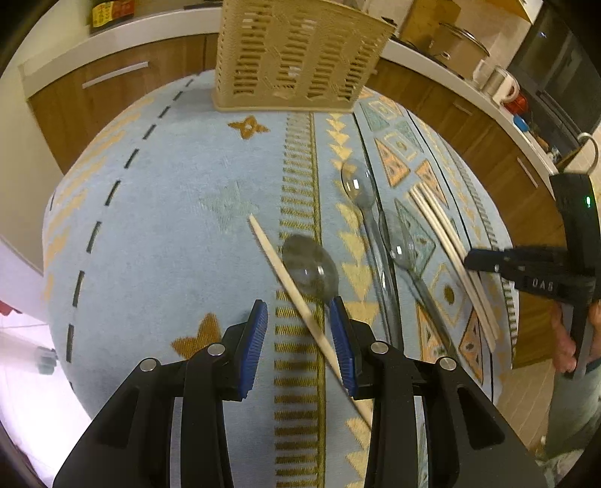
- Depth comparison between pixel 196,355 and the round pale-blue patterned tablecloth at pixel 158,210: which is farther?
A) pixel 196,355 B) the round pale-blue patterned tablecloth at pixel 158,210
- B
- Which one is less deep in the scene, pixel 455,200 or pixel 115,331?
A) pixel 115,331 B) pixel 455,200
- A
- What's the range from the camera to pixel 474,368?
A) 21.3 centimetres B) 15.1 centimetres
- B
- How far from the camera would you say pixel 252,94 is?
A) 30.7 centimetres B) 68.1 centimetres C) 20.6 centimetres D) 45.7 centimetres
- C
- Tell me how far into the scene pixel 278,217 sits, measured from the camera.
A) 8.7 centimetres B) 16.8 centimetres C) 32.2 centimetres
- B
